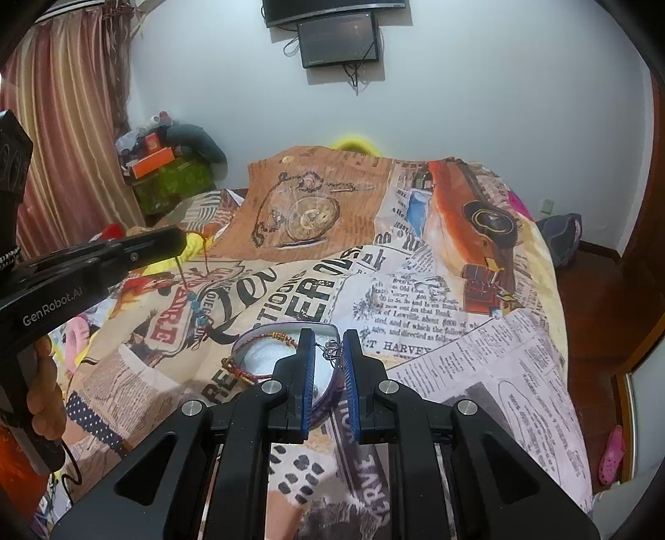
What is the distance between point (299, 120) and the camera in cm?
128.3

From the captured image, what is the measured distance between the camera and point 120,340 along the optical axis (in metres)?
0.282

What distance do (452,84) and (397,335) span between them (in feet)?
4.322

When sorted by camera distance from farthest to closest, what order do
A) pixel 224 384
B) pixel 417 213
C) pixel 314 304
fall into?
pixel 417 213 → pixel 314 304 → pixel 224 384

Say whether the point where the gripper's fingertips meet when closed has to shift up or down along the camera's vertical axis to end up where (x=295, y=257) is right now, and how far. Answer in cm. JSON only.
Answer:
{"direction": "up", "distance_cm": 7.1}

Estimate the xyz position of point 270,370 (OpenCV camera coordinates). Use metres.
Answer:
(-0.045, 0.081, 0.203)

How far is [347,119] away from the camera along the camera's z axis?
3.973ft

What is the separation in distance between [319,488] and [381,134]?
4.741 feet

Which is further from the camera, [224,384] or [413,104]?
[413,104]

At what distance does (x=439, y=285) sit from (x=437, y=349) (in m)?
0.098

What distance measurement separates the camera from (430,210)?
1.812 feet

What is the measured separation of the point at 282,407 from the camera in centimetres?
7.2

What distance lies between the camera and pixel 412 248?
1.357ft

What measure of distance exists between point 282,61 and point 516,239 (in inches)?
55.75

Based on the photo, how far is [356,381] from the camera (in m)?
0.083

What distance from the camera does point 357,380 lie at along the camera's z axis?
84mm

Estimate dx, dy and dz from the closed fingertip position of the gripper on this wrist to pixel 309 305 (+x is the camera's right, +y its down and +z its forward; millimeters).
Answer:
(-18, -1, 169)

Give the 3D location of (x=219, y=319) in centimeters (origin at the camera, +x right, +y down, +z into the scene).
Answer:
(-14.2, 6.1, 32.7)

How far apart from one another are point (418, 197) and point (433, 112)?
84.0 centimetres

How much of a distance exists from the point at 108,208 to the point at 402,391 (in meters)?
2.029

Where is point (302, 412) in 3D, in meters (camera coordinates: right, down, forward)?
(-0.007, 0.043, 0.072)

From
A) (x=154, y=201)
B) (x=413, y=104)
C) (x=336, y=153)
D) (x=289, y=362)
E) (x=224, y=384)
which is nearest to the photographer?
(x=289, y=362)

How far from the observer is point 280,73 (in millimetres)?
1105

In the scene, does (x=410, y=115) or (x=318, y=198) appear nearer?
(x=318, y=198)

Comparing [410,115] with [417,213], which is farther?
[410,115]

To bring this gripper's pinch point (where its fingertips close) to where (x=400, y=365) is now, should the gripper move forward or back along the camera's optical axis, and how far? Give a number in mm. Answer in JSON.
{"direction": "forward", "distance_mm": 97}

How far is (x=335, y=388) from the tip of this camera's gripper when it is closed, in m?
0.094
